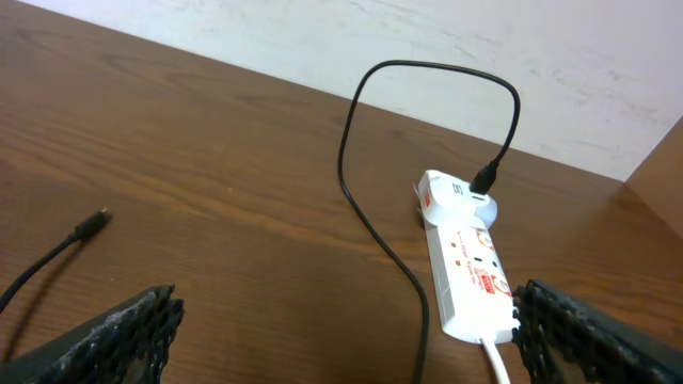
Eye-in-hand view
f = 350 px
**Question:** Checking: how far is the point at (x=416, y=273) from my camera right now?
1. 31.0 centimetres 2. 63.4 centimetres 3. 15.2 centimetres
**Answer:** 1. 31.0 centimetres

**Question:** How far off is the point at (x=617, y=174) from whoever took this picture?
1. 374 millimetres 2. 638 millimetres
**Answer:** 2. 638 millimetres

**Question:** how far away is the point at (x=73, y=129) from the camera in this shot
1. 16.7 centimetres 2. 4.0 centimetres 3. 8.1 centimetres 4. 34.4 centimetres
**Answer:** 4. 34.4 centimetres

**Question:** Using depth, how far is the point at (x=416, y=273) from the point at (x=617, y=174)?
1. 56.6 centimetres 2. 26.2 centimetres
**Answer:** 1. 56.6 centimetres

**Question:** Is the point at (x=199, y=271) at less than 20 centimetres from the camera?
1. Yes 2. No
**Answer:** 2. No

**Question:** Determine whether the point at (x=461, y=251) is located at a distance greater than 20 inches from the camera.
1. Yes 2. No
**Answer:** 2. No

